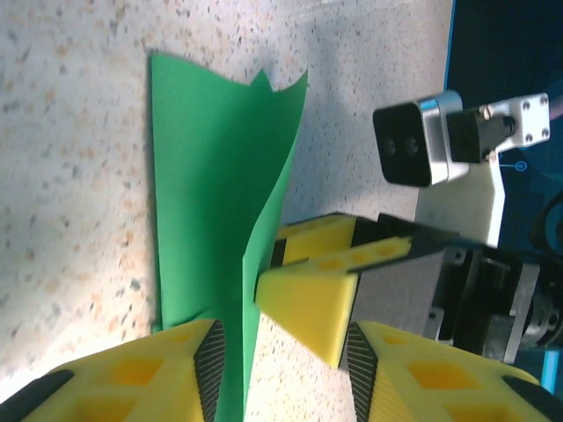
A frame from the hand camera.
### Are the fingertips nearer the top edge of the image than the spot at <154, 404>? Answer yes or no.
yes

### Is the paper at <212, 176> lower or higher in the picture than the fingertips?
higher

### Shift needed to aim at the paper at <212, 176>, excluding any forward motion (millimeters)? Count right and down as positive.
[-32, -20]

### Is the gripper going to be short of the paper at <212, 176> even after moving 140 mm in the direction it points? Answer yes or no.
no

